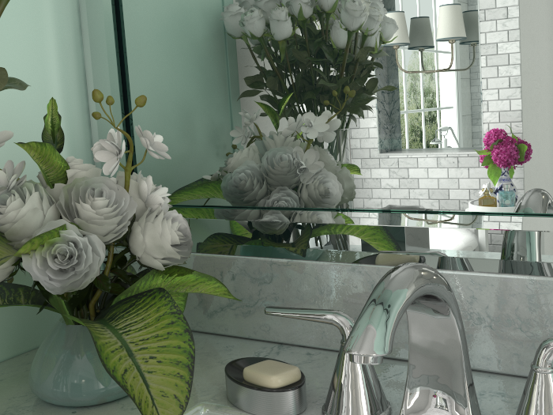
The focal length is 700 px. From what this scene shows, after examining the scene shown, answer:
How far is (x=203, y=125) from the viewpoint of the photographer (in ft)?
3.68

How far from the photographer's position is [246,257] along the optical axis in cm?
110

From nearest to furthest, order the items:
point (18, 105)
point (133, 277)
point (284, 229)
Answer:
point (133, 277) → point (284, 229) → point (18, 105)

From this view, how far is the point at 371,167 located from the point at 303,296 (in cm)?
23

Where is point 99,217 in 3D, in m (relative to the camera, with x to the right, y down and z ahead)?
(-0.21, 0.01, 0.85)

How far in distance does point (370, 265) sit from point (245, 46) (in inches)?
14.9

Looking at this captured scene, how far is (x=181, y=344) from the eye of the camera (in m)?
0.81

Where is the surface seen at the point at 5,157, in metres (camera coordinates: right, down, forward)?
(-0.42, -0.08, 1.11)

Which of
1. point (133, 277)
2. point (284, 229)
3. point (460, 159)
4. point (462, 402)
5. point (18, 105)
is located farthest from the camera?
point (18, 105)

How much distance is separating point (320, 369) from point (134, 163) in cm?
49

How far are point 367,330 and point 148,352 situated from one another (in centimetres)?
32

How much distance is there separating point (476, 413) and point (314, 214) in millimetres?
385

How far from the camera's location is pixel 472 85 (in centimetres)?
87

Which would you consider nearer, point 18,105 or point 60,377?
point 60,377

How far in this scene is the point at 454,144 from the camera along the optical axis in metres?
0.90

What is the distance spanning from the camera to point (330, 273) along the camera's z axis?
1.02m

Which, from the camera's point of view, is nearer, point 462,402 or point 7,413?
point 462,402

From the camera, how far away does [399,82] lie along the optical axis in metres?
0.93

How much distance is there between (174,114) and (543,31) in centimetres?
59

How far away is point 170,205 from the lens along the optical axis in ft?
3.16

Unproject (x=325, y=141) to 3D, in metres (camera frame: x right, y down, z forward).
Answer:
(0.07, -0.10, 1.00)

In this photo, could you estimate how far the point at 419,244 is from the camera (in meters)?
0.93

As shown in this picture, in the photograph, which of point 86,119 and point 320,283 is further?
point 86,119
